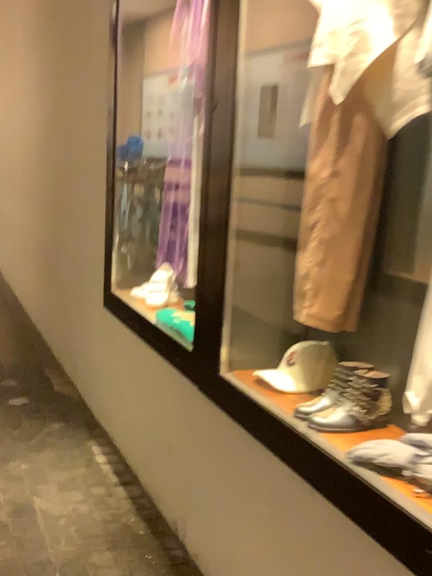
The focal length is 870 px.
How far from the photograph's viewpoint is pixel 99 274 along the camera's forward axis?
3.95 m

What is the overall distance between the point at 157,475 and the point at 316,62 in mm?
1510

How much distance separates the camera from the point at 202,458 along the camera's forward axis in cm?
254

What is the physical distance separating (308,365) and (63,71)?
9.24ft

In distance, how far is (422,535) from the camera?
1462mm

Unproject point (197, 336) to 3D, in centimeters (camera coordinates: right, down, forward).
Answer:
(-5, 14, 252)

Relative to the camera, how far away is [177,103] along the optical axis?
10.8ft

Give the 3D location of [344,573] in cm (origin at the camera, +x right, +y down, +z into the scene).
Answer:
(26, 57, 172)

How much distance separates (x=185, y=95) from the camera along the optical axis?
3227 millimetres

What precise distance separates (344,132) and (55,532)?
1.55m

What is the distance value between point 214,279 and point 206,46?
78 cm

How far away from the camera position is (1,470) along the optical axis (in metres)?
3.20

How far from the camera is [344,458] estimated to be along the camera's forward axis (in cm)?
172

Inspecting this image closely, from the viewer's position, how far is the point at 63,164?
14.9ft

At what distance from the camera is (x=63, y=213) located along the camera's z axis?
4.56 m

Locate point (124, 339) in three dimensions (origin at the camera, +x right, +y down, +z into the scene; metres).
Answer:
(-0.36, 0.20, 3.39)
